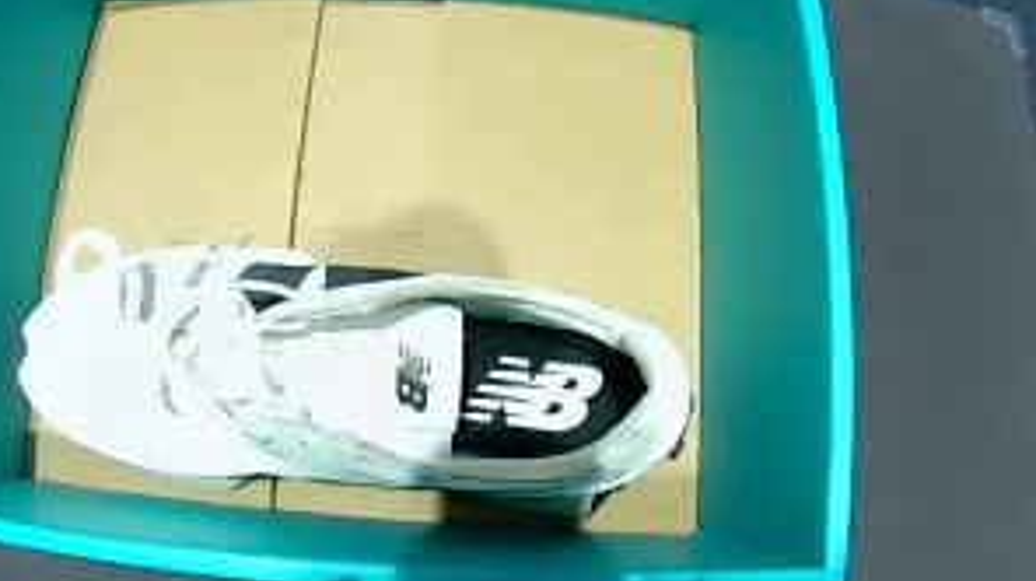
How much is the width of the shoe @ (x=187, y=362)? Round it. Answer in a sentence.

The real width of the shoe @ (x=187, y=362) is roughly 8 centimeters.

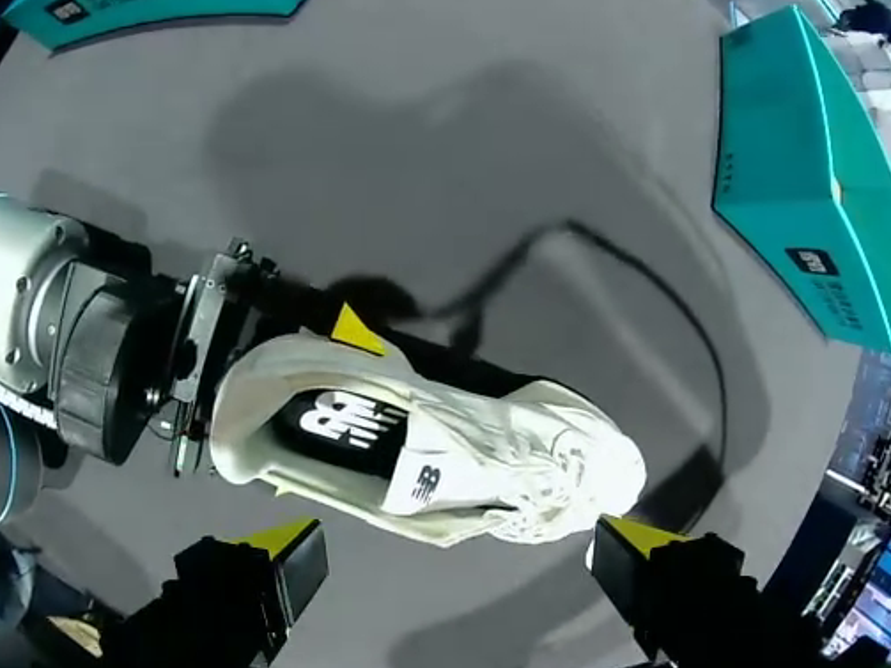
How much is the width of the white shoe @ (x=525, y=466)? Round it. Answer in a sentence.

The real width of the white shoe @ (x=525, y=466) is roughly 8 centimeters.

